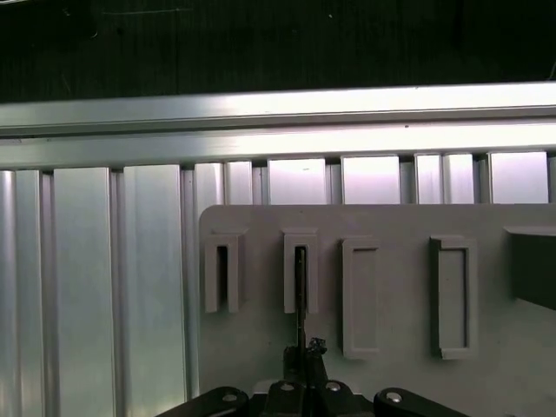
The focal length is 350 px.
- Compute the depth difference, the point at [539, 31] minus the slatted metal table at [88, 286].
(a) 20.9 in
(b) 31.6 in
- b
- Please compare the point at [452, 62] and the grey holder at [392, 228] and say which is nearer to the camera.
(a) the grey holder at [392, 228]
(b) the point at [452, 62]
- a
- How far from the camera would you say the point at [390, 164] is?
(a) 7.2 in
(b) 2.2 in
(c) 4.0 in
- a
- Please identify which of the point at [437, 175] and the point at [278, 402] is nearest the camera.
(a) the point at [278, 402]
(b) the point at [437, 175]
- a
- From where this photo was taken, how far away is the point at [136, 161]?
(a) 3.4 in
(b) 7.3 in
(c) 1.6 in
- b
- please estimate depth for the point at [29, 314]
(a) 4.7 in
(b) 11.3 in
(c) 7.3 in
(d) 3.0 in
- c
